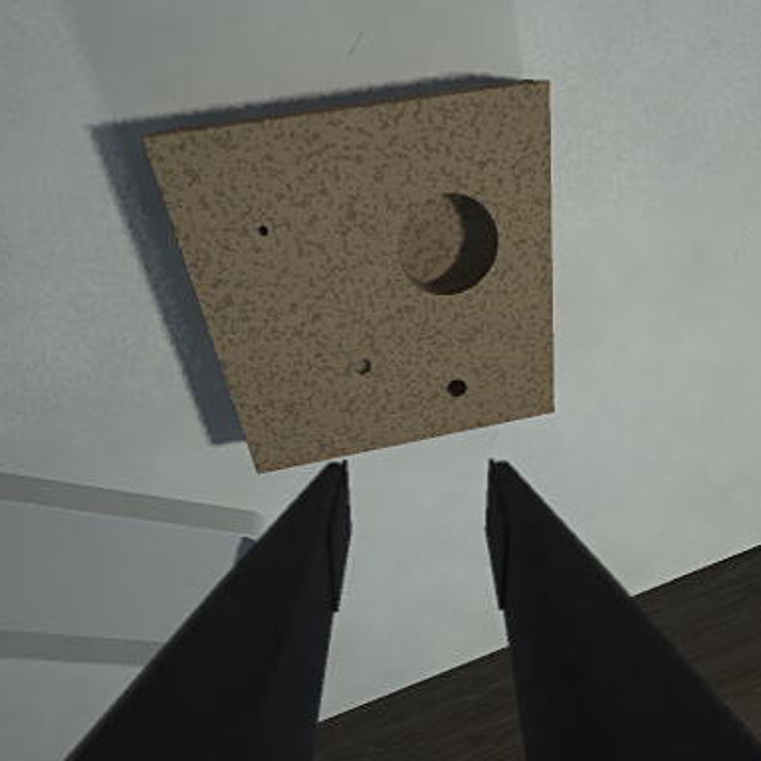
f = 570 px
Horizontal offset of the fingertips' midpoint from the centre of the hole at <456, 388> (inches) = 3.5
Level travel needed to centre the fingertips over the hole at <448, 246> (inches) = 1.7
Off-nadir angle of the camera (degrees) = 29
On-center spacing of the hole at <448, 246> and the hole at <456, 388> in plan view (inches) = 3.0
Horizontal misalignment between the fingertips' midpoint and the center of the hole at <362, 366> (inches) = 2.3
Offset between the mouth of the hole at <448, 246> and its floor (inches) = 0.7
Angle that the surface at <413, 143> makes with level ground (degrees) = 0
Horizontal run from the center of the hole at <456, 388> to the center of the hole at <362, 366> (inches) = 2.1
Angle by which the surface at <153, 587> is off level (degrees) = 0
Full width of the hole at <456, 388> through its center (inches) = 0.4
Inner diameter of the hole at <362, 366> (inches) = 0.4
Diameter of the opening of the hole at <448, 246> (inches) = 1.9
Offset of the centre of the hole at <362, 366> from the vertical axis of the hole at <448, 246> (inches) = 2.9
